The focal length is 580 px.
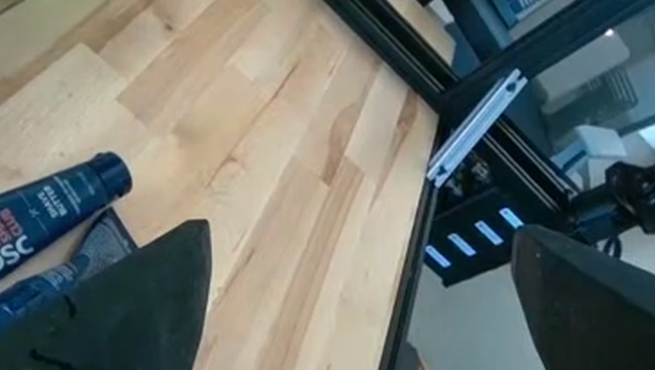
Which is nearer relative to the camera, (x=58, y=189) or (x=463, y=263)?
(x=58, y=189)

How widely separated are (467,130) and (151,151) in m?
0.35

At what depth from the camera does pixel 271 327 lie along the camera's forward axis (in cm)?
40.7

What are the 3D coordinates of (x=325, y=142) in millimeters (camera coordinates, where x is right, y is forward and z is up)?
(-2, 528, 39)

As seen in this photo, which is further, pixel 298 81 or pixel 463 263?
pixel 463 263

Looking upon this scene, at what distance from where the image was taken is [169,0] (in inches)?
18.49

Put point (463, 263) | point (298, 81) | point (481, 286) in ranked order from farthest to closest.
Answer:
point (481, 286) > point (463, 263) > point (298, 81)

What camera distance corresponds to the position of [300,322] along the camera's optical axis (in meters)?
0.43

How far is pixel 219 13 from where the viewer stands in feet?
1.66

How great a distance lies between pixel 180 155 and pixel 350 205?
16.6 centimetres

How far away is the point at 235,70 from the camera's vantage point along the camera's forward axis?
0.49m

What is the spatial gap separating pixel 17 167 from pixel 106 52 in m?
0.12

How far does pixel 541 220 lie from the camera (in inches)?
28.90

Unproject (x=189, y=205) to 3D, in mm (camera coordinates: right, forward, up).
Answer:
(-96, 402, -14)

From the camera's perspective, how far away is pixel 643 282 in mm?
82

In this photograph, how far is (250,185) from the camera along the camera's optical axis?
447mm

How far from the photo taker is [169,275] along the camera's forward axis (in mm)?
82

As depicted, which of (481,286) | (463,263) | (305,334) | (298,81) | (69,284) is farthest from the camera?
(481,286)

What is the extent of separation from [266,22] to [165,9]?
0.11 metres

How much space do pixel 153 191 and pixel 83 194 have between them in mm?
58

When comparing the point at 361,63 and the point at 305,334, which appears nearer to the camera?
the point at 305,334

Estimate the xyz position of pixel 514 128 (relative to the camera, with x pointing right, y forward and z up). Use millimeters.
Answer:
(244, 767, 75)

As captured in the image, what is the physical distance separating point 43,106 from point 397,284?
31.7cm
